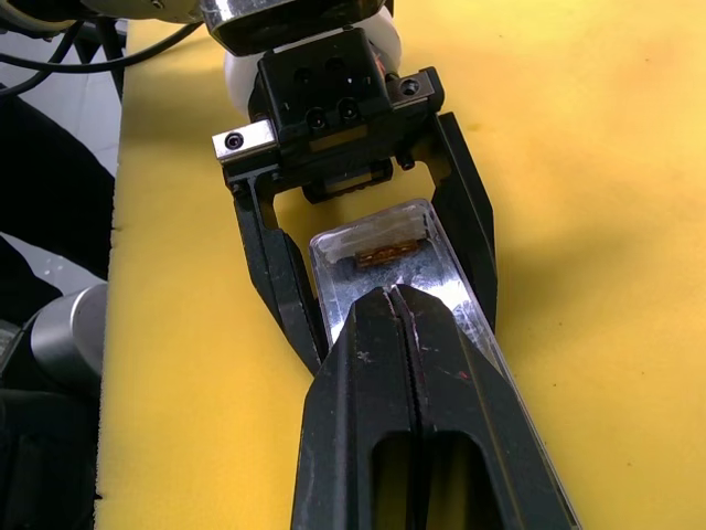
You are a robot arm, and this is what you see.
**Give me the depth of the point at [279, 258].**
13.1 cm

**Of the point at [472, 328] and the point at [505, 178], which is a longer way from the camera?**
the point at [505, 178]

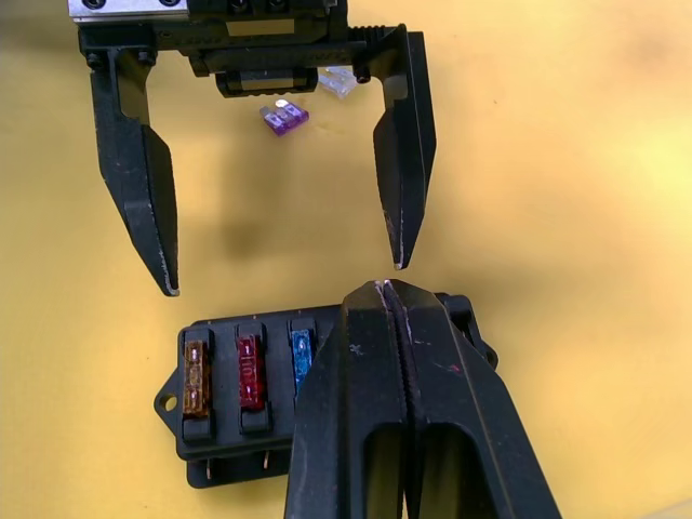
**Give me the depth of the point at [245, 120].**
19.2 cm

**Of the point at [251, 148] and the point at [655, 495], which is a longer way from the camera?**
the point at [251, 148]

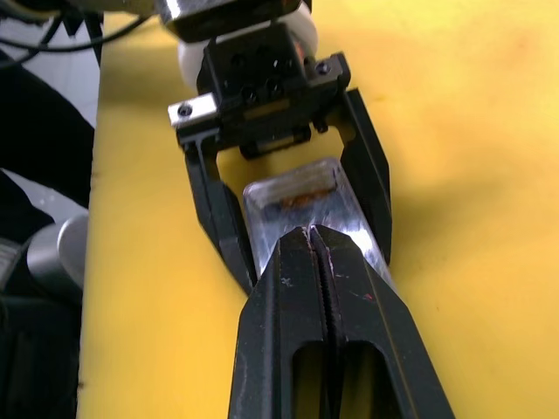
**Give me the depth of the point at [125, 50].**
24.1 cm

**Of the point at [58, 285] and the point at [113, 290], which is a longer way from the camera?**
the point at [58, 285]

